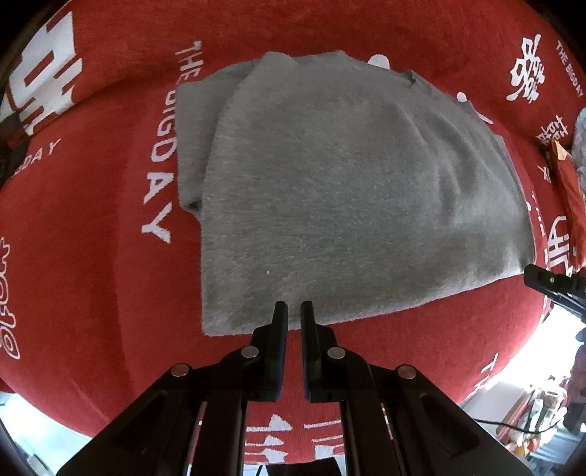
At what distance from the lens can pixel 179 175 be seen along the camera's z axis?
0.483 feet

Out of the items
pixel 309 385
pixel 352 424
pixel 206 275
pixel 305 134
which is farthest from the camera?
pixel 305 134

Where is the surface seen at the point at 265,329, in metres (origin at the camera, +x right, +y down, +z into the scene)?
(-0.013, 0.035, 0.094)

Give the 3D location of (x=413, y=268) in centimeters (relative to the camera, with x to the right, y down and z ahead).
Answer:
(9.1, 1.5, 15.6)

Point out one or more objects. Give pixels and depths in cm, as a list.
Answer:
- red cover [110, 256]: 16.4 cm

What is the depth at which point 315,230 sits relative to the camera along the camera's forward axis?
151 millimetres

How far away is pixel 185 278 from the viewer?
0.527 feet

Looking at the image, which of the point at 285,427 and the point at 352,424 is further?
the point at 285,427

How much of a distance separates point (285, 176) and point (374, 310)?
11.4 centimetres

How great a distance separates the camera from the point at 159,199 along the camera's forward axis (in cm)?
17.0

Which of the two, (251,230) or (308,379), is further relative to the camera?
(251,230)

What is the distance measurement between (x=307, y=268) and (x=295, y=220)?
1.26 inches

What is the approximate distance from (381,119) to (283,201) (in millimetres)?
131

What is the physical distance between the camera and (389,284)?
151mm

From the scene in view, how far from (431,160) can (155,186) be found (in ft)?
0.844

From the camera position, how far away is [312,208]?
153mm

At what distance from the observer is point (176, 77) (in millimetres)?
205

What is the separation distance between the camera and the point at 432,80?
246 millimetres
